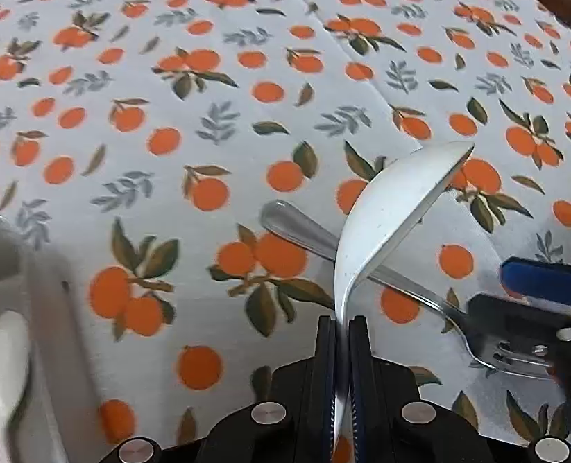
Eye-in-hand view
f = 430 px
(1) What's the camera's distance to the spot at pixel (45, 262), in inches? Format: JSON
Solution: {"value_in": 8.3}
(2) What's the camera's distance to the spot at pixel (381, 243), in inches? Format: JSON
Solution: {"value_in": 5.6}
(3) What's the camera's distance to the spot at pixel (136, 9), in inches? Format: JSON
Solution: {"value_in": 13.0}
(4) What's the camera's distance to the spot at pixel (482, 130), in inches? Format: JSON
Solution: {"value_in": 10.6}
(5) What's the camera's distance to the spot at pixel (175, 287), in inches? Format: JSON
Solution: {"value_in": 8.1}
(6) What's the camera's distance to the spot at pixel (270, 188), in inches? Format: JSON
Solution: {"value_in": 9.4}
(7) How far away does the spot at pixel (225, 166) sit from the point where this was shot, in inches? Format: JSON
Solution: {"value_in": 9.6}
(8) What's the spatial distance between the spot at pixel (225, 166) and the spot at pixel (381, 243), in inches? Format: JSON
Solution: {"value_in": 5.1}
